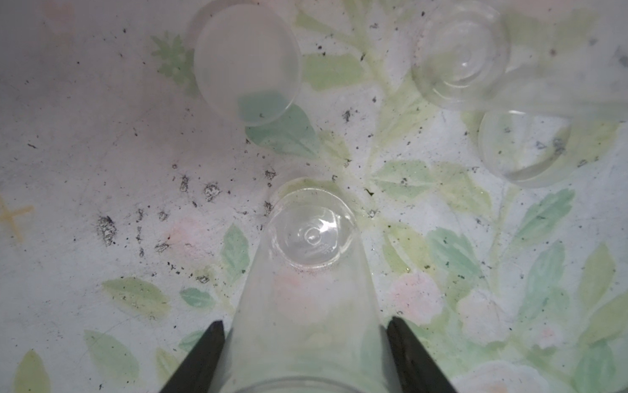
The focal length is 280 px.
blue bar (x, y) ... Blue bar not visible.
the table located at [132, 230] camera distance ... 0.176 meters.
